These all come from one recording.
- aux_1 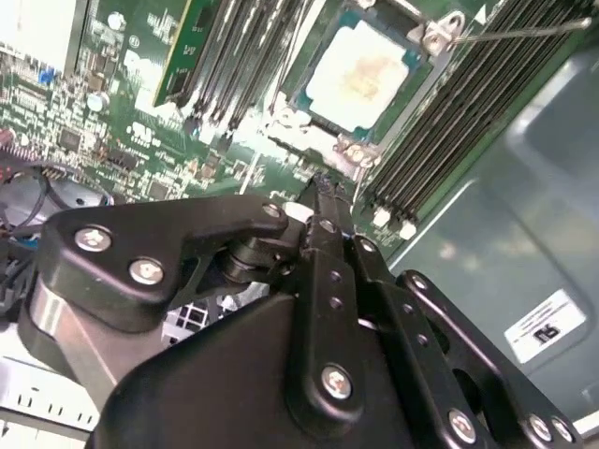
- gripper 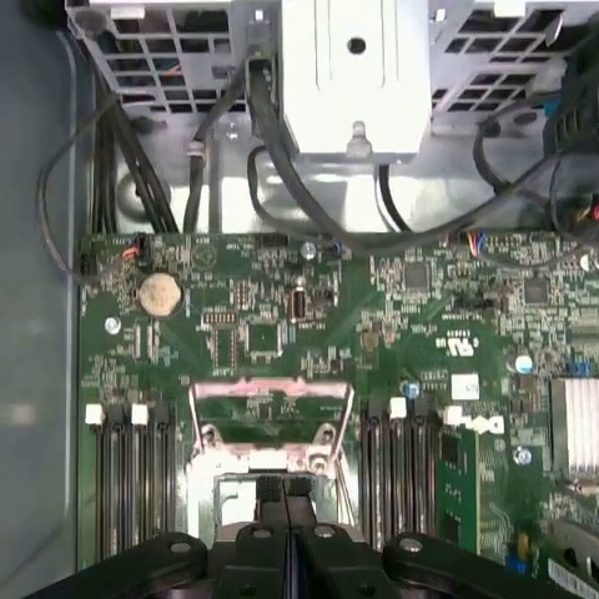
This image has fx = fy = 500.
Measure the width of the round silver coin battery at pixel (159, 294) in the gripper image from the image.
Approximately 2.1 cm
